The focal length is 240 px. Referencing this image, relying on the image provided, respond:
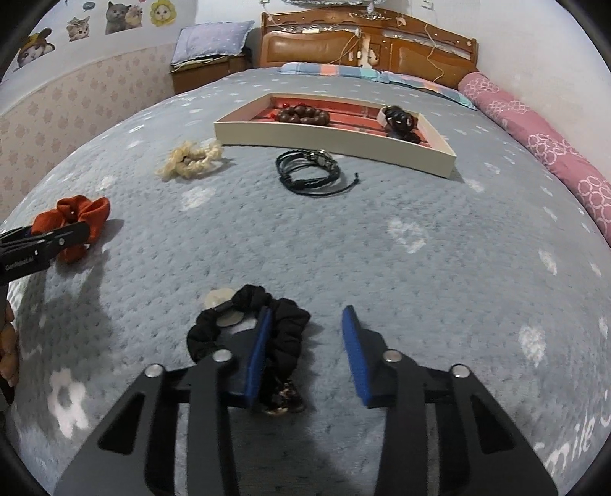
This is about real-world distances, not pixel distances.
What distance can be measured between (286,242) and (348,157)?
6.44 inches

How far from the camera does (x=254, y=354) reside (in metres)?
0.078

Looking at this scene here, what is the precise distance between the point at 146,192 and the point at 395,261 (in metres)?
0.267

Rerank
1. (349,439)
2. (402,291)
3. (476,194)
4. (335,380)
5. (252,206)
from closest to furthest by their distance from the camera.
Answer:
1. (349,439)
2. (335,380)
3. (402,291)
4. (252,206)
5. (476,194)

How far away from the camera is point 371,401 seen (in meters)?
0.061

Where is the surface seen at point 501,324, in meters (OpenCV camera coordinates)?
(0.142, 0.054, 0.121)

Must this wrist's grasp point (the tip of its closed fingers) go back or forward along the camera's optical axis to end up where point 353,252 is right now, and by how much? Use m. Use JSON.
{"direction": "forward", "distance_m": 0.038}

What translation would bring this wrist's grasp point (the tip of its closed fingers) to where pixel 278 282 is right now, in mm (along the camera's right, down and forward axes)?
(-19, -16, 19)

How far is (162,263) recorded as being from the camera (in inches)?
6.06

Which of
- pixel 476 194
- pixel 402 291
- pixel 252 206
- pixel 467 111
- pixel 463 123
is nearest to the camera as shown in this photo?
pixel 402 291

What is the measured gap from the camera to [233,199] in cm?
20.7

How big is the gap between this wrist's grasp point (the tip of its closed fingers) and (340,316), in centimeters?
1.9

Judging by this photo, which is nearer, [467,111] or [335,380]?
[335,380]

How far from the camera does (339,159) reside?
268 millimetres

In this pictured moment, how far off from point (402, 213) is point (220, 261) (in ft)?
0.526

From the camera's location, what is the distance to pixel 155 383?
5.5 cm

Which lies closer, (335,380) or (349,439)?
(349,439)

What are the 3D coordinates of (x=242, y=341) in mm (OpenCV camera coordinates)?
(-25, 35, 84)

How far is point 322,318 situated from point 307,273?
34 mm

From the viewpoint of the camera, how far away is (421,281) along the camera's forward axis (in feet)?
0.496

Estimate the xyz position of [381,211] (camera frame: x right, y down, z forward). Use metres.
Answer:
(0.067, -0.035, 0.202)

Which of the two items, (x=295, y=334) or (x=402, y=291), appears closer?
(x=295, y=334)

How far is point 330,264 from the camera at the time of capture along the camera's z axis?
0.160 meters

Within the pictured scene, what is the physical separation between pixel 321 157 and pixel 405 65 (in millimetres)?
1766

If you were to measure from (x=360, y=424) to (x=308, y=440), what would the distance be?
25mm

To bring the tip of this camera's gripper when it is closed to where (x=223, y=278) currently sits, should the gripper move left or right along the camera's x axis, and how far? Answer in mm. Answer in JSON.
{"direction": "left", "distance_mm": 56}

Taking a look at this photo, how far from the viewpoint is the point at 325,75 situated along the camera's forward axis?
1115 millimetres
